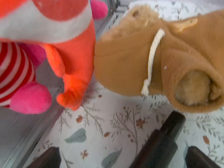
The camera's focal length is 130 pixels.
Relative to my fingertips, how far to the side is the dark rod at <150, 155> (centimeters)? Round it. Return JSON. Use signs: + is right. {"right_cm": 2}
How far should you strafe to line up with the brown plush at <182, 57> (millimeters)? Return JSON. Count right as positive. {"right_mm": 43}
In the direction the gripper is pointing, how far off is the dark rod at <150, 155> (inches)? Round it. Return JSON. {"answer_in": 1}
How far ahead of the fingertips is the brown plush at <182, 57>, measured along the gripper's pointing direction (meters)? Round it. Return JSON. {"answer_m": 0.04}
